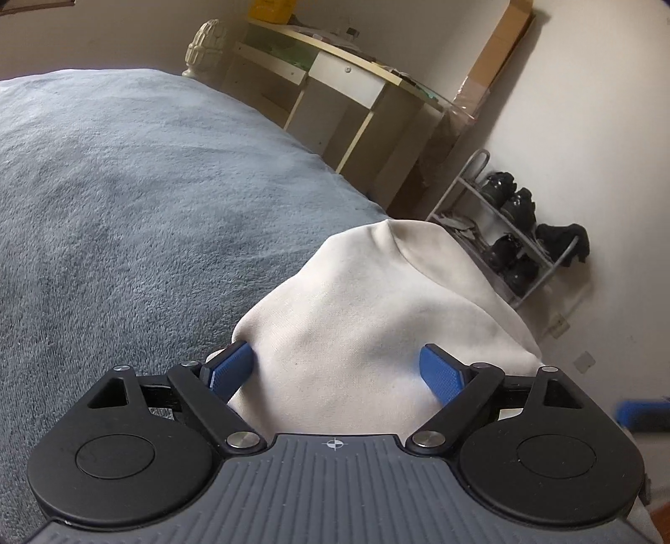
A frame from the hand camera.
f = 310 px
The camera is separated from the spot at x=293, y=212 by 0.27 metres.
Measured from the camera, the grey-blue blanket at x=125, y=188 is 0.18 metres away.
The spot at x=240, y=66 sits 1.02 metres from the camera.
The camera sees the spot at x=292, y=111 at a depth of 0.93 metres.
